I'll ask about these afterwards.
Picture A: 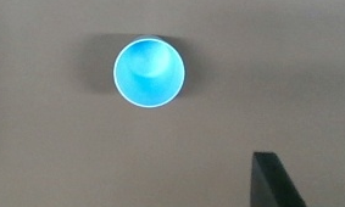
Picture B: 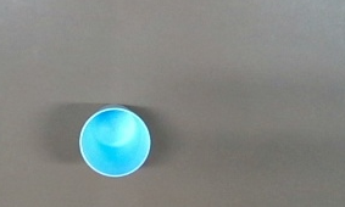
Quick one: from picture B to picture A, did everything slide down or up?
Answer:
up
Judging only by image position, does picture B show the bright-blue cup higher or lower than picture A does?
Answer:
lower
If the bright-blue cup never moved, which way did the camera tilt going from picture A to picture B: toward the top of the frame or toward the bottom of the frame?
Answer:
toward the top of the frame
